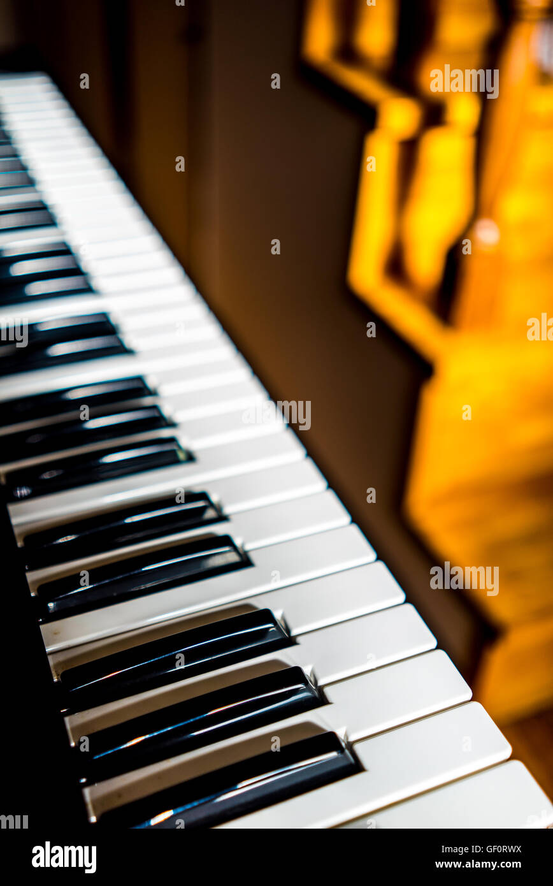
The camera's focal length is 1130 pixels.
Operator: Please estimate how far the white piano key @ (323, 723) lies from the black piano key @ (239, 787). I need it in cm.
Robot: 3.7 centimeters
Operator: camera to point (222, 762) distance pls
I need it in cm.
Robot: 36.4 centimeters
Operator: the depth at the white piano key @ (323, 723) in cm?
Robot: 37.9 centimeters
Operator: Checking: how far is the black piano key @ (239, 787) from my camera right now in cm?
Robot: 35.8 centimeters
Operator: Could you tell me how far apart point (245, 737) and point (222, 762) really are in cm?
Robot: 1.2 centimeters
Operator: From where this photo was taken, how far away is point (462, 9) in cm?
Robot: 39.7 centimeters
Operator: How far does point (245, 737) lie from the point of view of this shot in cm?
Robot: 37.2 centimeters
